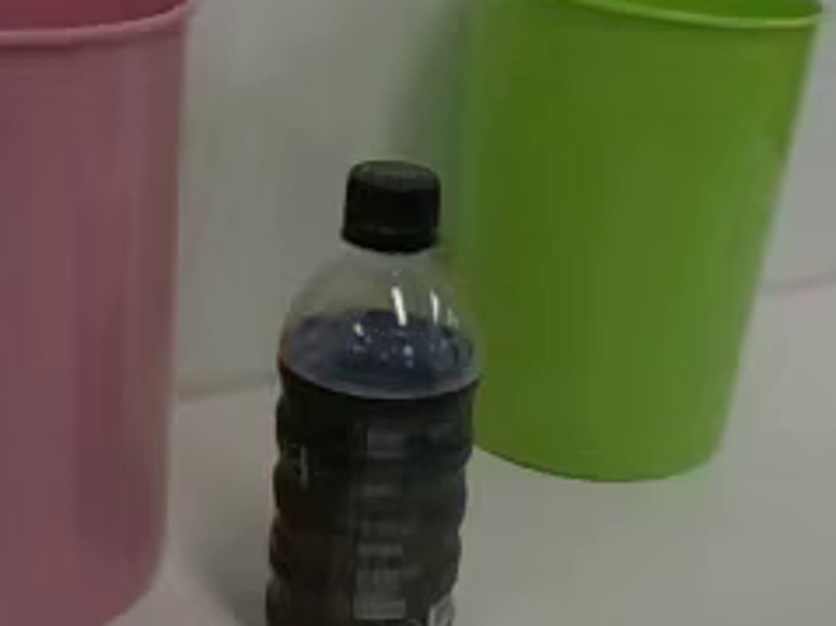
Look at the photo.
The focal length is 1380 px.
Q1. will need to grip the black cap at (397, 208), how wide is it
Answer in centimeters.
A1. Around 3.0 cm across.

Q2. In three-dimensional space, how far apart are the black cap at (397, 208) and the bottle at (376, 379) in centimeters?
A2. Best guess: 5.5 cm.

